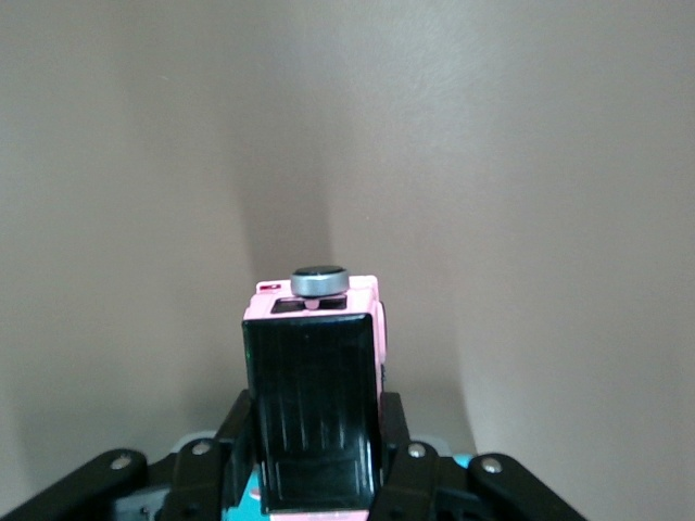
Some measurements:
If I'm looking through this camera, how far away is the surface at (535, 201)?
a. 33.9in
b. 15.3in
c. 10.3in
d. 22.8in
c.
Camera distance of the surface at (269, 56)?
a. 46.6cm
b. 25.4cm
b.
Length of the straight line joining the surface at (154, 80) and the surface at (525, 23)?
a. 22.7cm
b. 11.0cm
a.
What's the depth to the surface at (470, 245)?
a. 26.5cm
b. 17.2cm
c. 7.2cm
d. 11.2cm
a.
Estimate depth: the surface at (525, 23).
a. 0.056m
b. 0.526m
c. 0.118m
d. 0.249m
d.
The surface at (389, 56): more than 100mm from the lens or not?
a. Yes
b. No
a.
